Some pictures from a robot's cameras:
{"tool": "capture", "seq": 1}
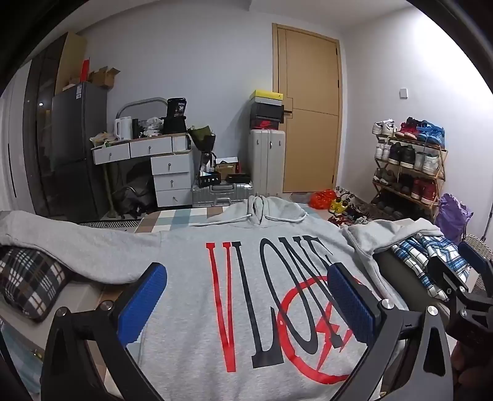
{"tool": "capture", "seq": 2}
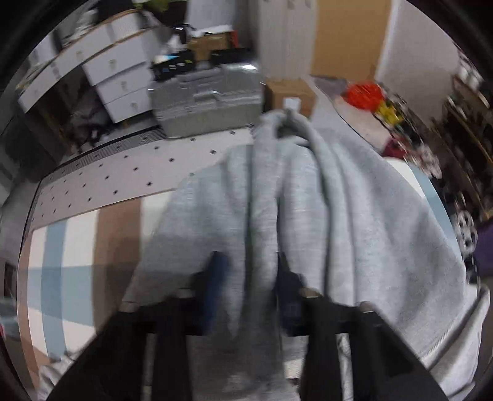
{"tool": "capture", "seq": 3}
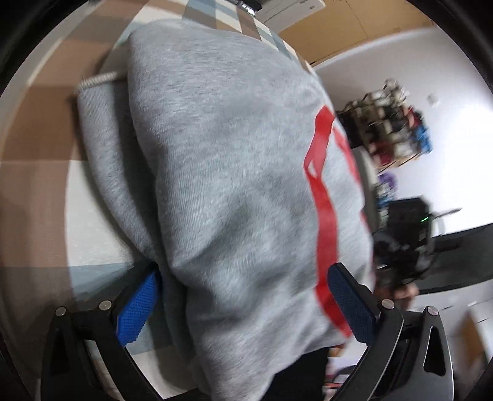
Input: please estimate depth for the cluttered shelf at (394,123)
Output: 88.6 cm
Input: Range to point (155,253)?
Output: 10.2 cm
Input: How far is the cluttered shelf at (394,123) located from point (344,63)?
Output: 86.4 cm
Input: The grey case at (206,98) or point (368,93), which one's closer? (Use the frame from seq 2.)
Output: the grey case at (206,98)
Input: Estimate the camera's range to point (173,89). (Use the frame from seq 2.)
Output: 53.4 cm
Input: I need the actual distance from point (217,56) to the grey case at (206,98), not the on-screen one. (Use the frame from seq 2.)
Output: 17.7 cm
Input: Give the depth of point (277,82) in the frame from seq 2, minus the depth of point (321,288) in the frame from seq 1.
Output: 37.4 cm
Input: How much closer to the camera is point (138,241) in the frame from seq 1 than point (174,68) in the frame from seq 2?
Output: 9.6 cm
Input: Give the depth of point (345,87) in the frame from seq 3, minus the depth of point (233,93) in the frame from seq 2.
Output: 64.7 cm
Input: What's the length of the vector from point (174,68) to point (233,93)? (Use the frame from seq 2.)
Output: 24.1 cm
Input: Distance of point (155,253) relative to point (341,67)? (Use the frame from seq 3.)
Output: 204.1 cm
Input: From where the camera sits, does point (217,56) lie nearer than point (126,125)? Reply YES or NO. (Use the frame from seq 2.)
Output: YES
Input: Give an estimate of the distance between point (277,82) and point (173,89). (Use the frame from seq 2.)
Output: 44.2 cm
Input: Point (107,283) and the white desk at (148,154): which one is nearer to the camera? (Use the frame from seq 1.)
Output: point (107,283)
